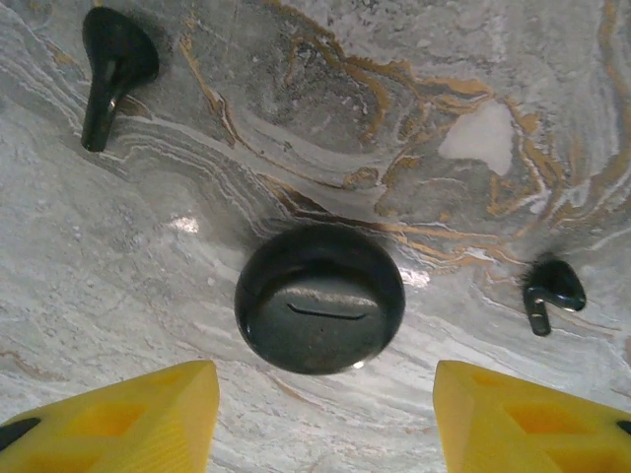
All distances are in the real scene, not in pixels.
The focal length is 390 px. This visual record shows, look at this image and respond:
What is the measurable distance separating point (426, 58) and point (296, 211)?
2.03 inches

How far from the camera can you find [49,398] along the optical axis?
0.480 feet

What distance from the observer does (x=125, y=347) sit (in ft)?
0.443

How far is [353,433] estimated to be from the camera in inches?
6.52

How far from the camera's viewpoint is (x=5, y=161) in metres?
0.100

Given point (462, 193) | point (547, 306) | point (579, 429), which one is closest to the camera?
point (579, 429)

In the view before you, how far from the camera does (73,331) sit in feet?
0.427

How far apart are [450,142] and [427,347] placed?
7.6 cm

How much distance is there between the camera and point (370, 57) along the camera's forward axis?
9.2 centimetres

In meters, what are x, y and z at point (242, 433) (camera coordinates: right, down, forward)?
(-0.033, 0.083, 0.162)

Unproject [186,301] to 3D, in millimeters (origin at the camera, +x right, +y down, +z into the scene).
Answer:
(-43, 21, 126)

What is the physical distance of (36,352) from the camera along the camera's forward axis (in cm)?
13.4

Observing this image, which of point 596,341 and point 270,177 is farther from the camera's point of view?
point 596,341

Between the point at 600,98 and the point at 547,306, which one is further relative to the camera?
the point at 547,306

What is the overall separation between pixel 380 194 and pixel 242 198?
39 millimetres

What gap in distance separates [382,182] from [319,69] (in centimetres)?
3.4

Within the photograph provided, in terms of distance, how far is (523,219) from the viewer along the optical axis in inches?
4.57
